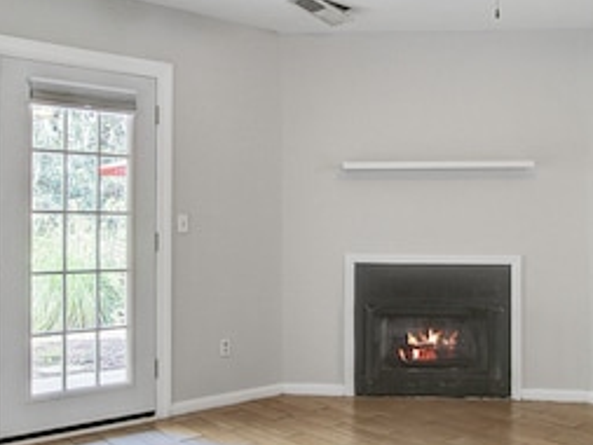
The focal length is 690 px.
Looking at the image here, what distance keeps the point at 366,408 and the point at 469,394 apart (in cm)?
79

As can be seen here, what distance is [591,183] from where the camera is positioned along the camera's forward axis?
15.1 ft

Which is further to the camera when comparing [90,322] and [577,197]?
[577,197]

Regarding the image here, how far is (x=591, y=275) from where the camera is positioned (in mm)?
4585

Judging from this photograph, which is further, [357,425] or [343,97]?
[343,97]

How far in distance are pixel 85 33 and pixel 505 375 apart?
11.3ft

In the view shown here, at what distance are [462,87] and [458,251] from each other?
3.73ft

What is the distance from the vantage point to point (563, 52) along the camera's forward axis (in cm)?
464

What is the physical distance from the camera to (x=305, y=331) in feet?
15.8

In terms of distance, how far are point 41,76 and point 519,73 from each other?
3.06 metres

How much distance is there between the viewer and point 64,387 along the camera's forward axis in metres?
3.83

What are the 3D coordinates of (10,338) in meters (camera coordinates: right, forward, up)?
(-1.49, 3.63, -0.61)

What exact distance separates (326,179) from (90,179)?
165 cm

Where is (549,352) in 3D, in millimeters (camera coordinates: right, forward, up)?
(1727, 4614, -886)

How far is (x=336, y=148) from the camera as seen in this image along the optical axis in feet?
15.8

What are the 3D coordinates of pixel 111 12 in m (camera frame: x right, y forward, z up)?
(-1.07, 4.03, 1.22)

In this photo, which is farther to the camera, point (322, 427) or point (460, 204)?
point (460, 204)

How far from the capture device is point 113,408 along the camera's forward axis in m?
4.01

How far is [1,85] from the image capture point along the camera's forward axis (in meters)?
3.63

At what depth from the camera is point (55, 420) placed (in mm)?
3789

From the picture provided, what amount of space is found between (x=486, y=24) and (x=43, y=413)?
362 centimetres
